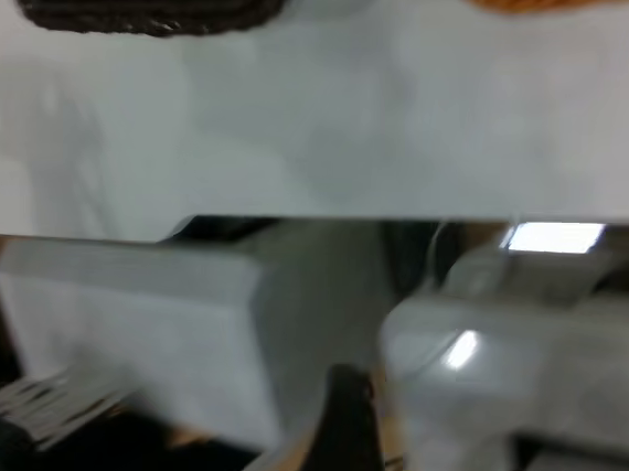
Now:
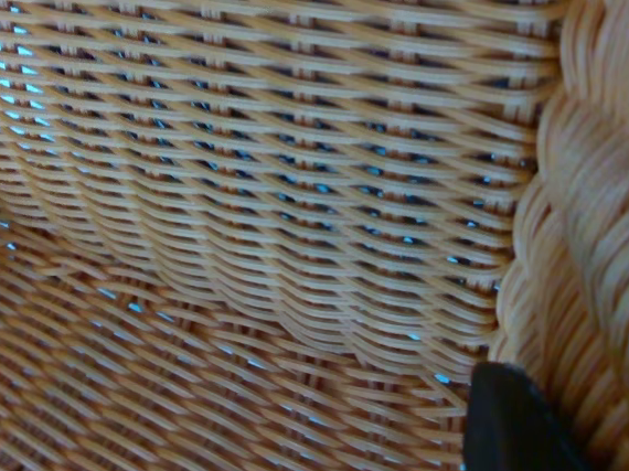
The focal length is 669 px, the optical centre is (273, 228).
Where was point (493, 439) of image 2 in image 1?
on the gripper
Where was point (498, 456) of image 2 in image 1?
on the gripper
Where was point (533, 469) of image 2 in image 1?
on the gripper
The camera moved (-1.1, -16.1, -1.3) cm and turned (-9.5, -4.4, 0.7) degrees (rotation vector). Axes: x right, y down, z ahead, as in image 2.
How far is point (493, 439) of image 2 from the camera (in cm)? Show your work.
In image 1: it moves with the camera, so can't triangulate
Depth by eye ≈ 9.9 cm
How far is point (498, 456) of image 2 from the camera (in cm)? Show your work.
In image 1: it moves with the camera, so can't triangulate
Depth by eye ≈ 9.4 cm
